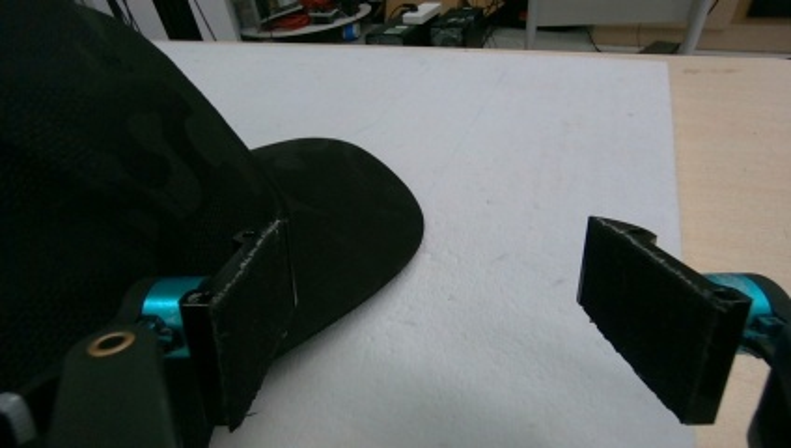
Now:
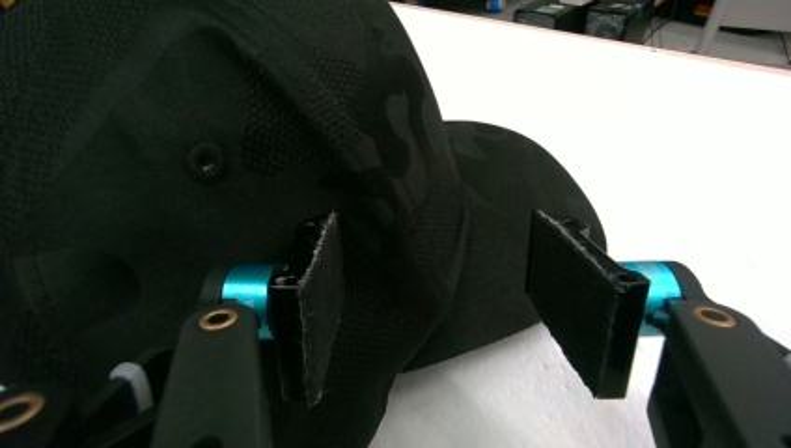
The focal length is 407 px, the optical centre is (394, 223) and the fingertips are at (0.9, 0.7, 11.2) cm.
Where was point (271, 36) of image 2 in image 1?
out of view
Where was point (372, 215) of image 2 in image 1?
[135, 228]
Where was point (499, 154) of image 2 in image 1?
[317, 162]
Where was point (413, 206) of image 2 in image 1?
[184, 213]
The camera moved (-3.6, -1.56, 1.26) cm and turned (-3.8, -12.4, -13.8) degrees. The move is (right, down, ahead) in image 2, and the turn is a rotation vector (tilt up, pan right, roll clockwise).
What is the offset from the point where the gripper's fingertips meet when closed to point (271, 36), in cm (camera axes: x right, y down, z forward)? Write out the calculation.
Match in image 1: out of view, so can't triangulate
Estimated depth: about 10.6 cm
Right of the camera = (x - centre x) * depth / focal length = (271 - 394) * 10.6 / 407 = -3.2 cm
Down from the camera = (y - centre y) * depth / focal length = (36 - 223) * 10.6 / 407 = -4.9 cm
Offset = (right, down, depth) - fingertips = (-3.2, -4.9, 10.6) - (0.9, 0.7, 11.2) = (-4.1, -5.6, -0.6) cm
Between the fingers? no
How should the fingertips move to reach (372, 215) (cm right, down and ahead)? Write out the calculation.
Match in image 1: (135, 228)
Lens distortion: small
Corrected for the turn = (135, 228) rotated by (3.8, 12.4, 13.8) degrees = (252, 156)
Parallax in x = 252 - 372 = -120 px
Pixels from centre = 252 - 394 = -142 px
Depth = (focal length * move right - pixels from centre * move ahead) / parallax = (407 * (-3.6) - (-142) * 1.26) / (-120) = (-1465.2 - (-178.92)) / (-120) = -1286.28 / (-120) = 10.7 cm
Right of the camera = (x - centre x) * depth / focal length = (372 - 394) * 10.7 / 407 = -0.6 cm
Down from the camera = (y - centre y) * depth / focal length = (215 - 223) * 10.7 / 407 = -0.2 cm
Offset = (right, down, depth) - fingertips = (-0.6, -0.2, 10.7) - (0.9, 0.7, 11.2) = (-1.5, -0.9, -0.5) cm
Between the fingers? yes
